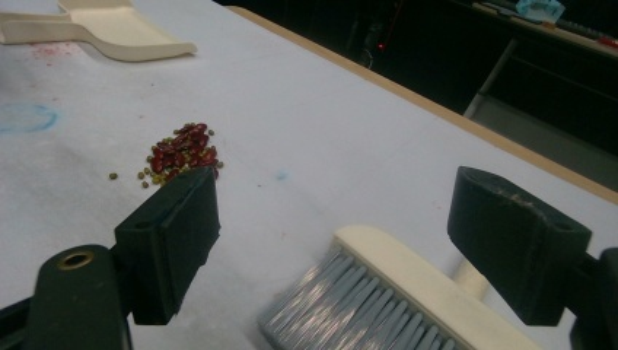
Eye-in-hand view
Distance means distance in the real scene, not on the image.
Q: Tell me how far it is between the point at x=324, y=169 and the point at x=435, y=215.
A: That's roughly 0.102 m.
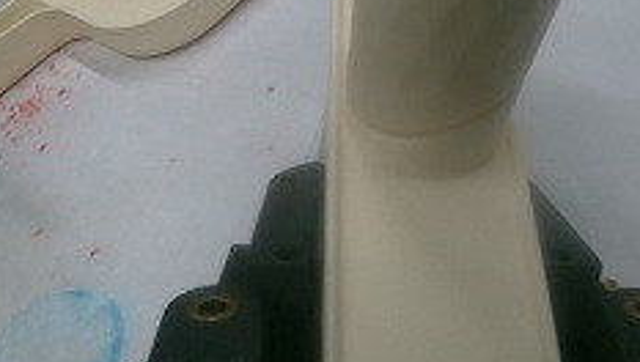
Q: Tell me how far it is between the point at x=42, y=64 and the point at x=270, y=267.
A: That's roughly 0.245 m.
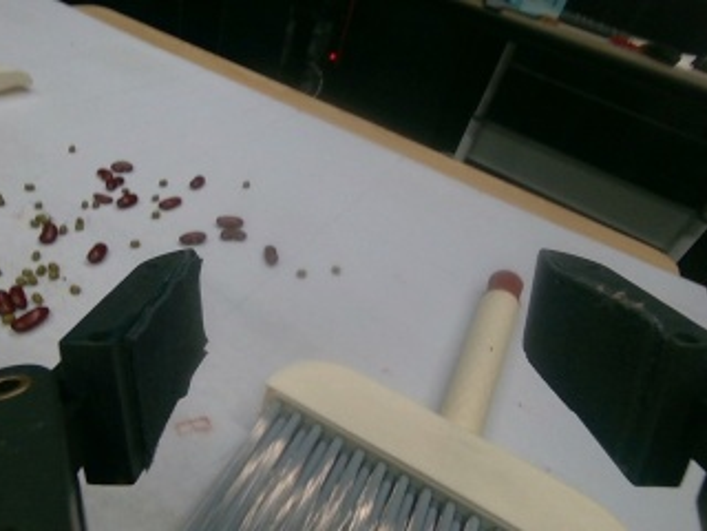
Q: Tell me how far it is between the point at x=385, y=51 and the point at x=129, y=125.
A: That's roughly 1.585 m.
